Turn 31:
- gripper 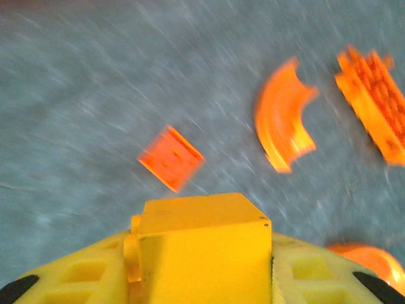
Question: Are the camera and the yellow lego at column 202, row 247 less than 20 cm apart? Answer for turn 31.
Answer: Yes

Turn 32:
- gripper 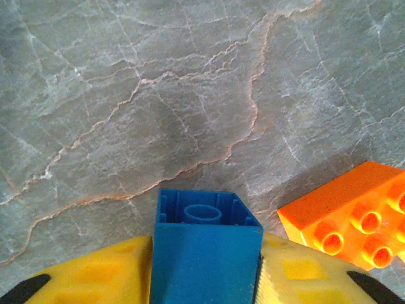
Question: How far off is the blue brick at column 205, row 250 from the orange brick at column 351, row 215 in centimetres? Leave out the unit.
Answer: 5.9

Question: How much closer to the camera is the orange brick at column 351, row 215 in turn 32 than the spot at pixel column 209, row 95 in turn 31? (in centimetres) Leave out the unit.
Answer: 10.2

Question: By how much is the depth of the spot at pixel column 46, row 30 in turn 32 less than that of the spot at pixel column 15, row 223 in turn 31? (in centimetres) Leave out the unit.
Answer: 7.1

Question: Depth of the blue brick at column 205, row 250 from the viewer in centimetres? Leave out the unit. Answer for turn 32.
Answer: 7.1

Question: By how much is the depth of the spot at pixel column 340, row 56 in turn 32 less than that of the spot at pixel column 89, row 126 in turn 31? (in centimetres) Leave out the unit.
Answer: 6.9

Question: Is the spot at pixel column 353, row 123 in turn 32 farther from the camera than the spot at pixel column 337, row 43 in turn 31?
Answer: No

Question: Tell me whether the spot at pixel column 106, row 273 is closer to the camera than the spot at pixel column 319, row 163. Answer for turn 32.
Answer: Yes

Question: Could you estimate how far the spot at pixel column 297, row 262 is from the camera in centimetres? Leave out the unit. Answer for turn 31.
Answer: 7.0

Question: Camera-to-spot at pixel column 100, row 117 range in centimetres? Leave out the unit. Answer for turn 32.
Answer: 9.1

